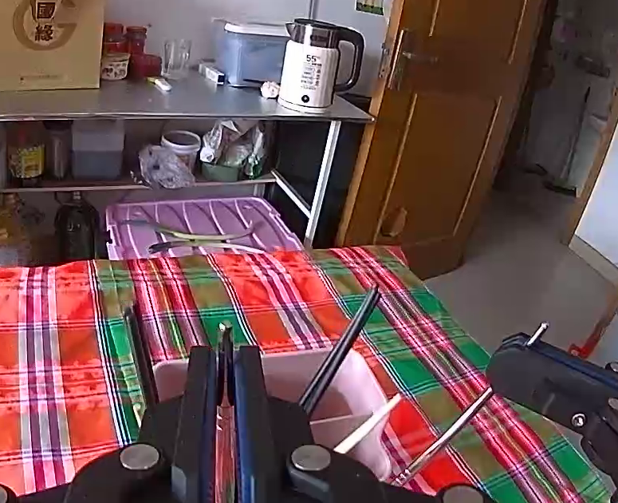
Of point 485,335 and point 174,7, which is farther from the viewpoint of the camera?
point 485,335

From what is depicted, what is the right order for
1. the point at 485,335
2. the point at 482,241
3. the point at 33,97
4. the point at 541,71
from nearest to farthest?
the point at 33,97
the point at 485,335
the point at 482,241
the point at 541,71

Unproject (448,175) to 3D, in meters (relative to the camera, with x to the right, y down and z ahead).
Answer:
(0.525, -0.276, 1.765)

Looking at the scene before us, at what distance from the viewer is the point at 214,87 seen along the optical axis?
4.358ft

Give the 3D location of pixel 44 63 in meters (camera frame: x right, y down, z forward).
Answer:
(-0.645, -0.471, 1.026)

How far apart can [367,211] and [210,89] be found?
25.15 inches

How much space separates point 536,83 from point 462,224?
1.841 m

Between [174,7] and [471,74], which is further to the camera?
[471,74]

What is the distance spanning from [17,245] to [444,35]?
4.784 feet

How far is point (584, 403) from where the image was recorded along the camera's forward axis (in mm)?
141

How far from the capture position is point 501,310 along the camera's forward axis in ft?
6.665

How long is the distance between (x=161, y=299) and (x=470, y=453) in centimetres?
38.0

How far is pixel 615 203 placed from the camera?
2.503m

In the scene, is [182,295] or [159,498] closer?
[159,498]

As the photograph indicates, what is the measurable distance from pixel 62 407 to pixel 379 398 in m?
0.280

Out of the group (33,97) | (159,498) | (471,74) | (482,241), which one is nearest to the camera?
(159,498)

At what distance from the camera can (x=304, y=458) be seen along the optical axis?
0.264 feet

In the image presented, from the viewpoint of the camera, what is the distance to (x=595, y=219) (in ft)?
8.672

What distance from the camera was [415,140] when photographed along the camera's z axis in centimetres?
154.5

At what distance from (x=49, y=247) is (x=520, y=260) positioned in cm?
225.6

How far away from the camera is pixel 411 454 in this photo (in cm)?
44.1

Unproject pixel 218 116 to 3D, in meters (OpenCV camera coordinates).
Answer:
(-0.211, -0.324, 1.131)

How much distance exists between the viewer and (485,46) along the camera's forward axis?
59.27 inches
